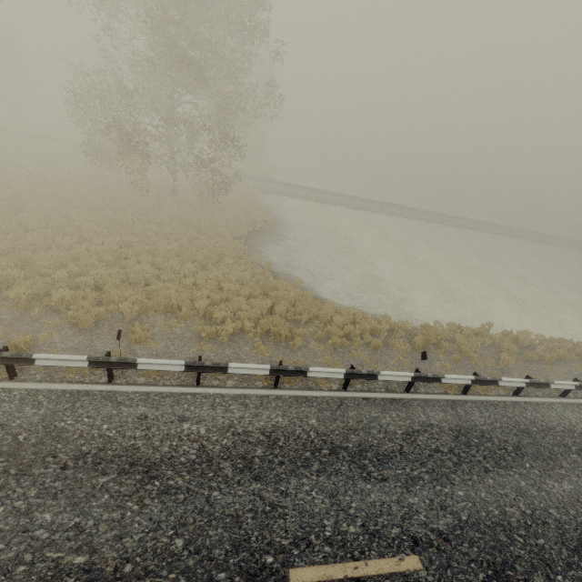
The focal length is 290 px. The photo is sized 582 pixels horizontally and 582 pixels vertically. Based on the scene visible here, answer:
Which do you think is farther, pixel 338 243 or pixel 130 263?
pixel 338 243

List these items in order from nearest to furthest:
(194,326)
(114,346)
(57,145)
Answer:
(114,346), (194,326), (57,145)

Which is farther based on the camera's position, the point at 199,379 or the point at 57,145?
the point at 57,145

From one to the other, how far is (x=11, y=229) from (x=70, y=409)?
11185 millimetres

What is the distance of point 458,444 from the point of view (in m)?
7.17

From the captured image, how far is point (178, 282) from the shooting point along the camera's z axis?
11.5 meters

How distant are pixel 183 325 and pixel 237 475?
519cm

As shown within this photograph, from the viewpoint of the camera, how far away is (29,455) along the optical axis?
201 inches

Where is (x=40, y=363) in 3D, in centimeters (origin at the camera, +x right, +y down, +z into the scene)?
(-534, 154, 621)

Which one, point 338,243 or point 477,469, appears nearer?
point 477,469

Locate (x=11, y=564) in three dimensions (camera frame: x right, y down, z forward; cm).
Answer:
(-375, 367, 390)

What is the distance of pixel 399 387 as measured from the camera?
884cm

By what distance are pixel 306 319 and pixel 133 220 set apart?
1204 cm

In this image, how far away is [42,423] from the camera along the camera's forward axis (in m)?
5.66

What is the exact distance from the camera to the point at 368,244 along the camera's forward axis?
958 inches

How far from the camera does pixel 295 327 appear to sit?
9.89 m

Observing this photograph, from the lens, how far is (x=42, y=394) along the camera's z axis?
6230 mm

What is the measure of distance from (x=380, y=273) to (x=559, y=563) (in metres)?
14.8

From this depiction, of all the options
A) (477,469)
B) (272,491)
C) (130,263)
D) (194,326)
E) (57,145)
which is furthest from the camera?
(57,145)

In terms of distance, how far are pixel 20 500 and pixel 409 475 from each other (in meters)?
6.94

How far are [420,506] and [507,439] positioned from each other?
3.74 meters
